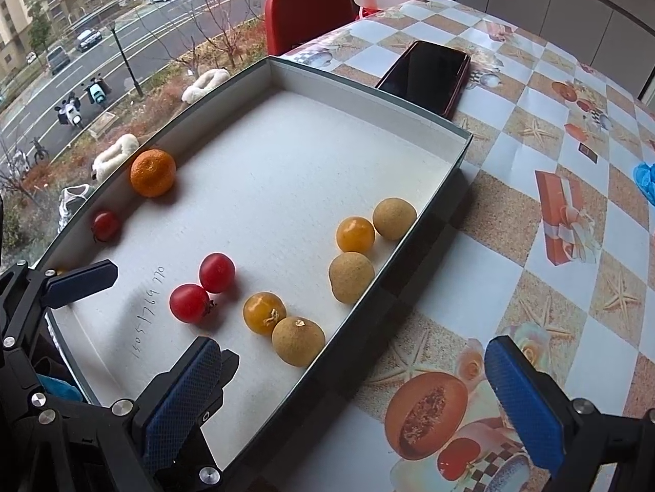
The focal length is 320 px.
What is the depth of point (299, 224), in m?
0.21
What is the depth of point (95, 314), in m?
0.17
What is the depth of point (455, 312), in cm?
18.2
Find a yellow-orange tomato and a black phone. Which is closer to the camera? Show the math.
Yellow-orange tomato: pixel (264, 310), depth ~ 15.6 cm
Black phone: pixel (429, 74), depth ~ 29.4 cm
Compare the depths: 15.6 < 29.4
Closer: yellow-orange tomato
